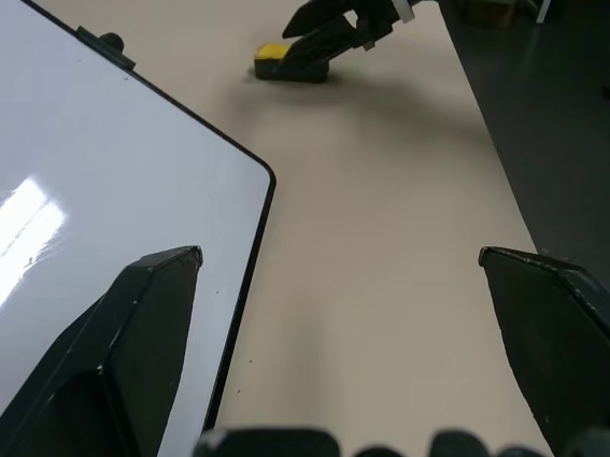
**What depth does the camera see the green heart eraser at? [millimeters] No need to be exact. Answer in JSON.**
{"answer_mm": null}

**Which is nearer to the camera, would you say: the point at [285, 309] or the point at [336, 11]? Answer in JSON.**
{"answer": "point at [285, 309]"}

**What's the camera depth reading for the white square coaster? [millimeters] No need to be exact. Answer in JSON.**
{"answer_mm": null}

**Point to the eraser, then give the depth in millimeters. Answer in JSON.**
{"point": [275, 60], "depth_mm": 377}

